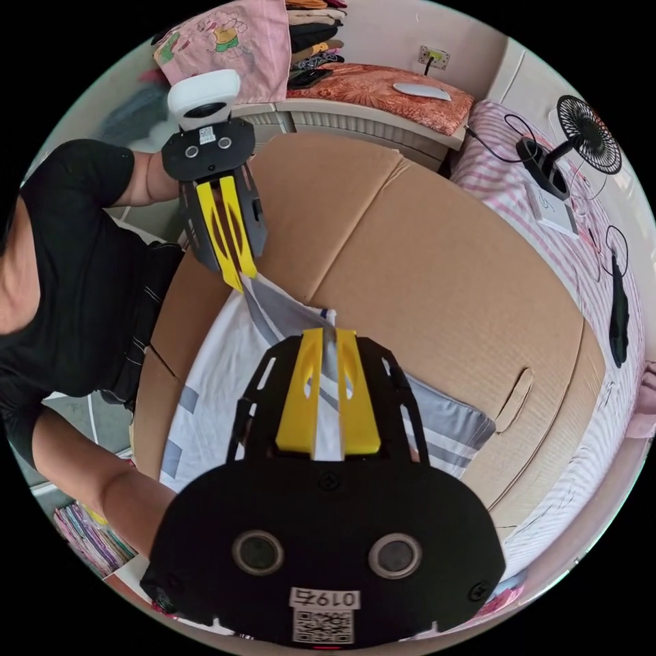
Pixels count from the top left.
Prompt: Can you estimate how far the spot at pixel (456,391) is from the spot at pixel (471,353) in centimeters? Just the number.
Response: 6.7

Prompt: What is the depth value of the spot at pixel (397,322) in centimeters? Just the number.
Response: 27.4

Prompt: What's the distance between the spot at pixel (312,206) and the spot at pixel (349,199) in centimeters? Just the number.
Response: 6.6

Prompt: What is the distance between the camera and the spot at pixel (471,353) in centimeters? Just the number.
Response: 26.1

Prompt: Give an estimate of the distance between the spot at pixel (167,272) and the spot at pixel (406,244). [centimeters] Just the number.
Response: 55.7

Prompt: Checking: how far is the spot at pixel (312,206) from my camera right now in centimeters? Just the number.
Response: 29.4

